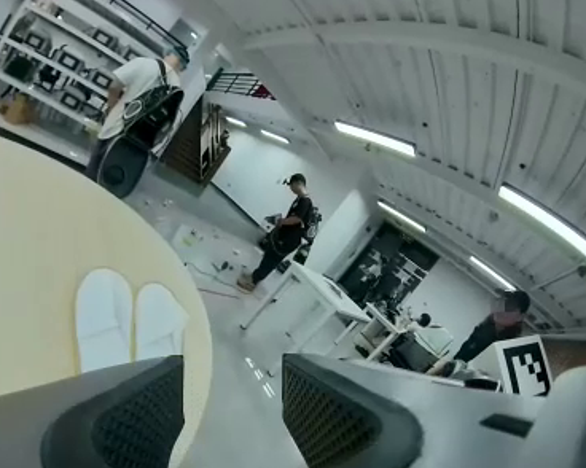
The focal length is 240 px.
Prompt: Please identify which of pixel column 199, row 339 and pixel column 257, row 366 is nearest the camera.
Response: pixel column 199, row 339

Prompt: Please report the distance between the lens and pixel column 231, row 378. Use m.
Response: around 1.46 metres

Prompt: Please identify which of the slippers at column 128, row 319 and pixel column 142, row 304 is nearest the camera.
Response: the slippers at column 128, row 319

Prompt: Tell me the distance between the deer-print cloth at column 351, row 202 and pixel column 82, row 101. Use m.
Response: deer-print cloth not visible

